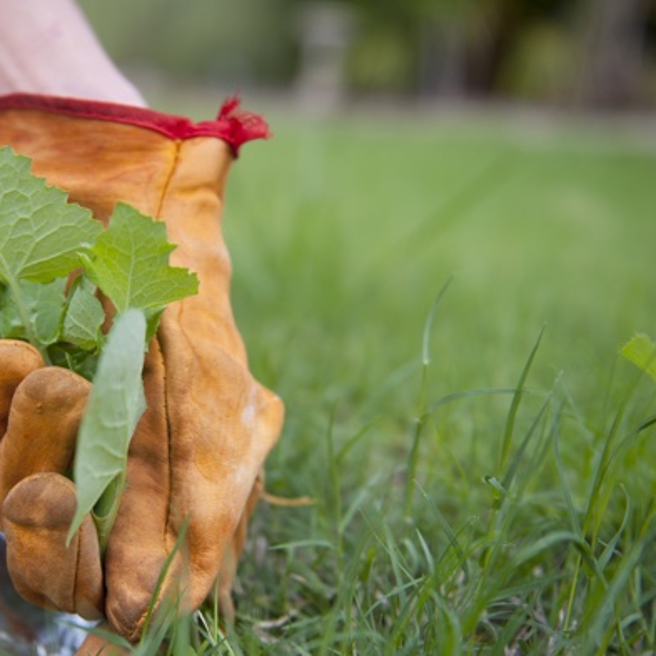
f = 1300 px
what is distance of the green leaf at x=111, y=421 to the camera
41 cm
Distance of the green leaf at x=111, y=421 relative to the gardening glove at x=177, y=386?
6 cm
Looking at this photo, what's the depth of the gardening glove at x=177, y=386?
46 cm
